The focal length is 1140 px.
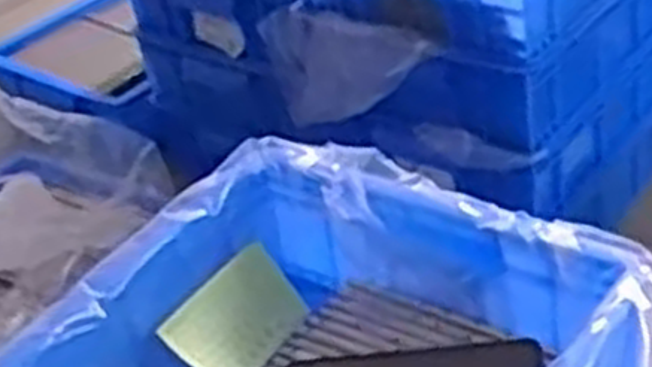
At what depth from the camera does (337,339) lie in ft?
2.501

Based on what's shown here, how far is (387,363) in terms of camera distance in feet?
2.371

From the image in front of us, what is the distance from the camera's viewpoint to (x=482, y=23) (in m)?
1.087

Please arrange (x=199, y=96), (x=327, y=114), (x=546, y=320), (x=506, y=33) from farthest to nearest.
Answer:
(x=199, y=96), (x=327, y=114), (x=506, y=33), (x=546, y=320)

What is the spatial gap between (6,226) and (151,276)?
0.632 m

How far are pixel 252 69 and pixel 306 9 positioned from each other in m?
0.187

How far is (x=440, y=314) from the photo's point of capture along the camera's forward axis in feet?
2.531

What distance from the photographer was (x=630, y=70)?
4.157 feet

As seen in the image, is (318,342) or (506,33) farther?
(506,33)

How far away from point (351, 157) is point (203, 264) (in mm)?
121

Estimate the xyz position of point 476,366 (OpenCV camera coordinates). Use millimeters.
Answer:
(92, 111, 698)

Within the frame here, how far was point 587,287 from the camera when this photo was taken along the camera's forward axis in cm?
68.3

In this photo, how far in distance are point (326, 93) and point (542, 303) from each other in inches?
22.33

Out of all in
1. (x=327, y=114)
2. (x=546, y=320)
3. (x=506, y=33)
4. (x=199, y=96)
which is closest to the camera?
(x=546, y=320)

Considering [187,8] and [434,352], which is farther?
[187,8]

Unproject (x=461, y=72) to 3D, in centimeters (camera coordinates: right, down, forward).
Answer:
(13.6, -11.1, 113.5)

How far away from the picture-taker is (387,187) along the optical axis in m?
0.758

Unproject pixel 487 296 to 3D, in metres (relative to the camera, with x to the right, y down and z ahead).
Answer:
(0.106, 0.074, 0.753)

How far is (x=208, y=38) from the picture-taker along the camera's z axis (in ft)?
4.536

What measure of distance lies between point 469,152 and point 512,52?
0.122 metres

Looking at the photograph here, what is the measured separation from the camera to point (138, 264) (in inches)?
29.47

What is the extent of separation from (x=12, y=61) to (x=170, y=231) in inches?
41.75

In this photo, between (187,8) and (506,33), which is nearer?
(506,33)
